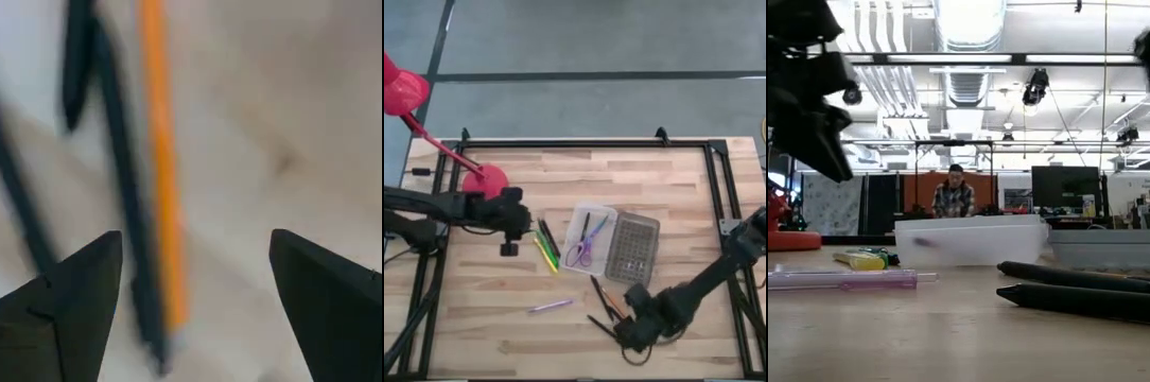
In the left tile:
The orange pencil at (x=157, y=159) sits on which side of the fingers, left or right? left
